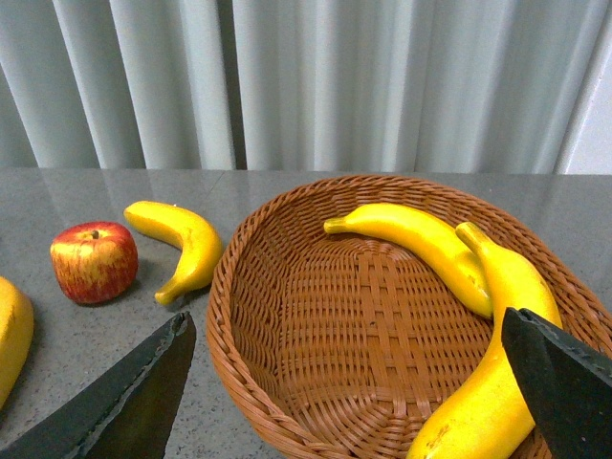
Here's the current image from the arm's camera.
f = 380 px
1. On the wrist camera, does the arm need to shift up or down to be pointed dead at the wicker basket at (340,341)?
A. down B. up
A
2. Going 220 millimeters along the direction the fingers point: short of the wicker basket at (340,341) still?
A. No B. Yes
A
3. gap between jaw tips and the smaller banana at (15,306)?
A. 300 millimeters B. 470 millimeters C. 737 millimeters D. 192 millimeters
A
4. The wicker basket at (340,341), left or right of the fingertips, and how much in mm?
17 millimeters right.
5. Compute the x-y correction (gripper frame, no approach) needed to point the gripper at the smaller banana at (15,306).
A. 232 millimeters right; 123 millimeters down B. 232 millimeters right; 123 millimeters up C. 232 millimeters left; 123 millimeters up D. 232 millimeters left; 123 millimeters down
D
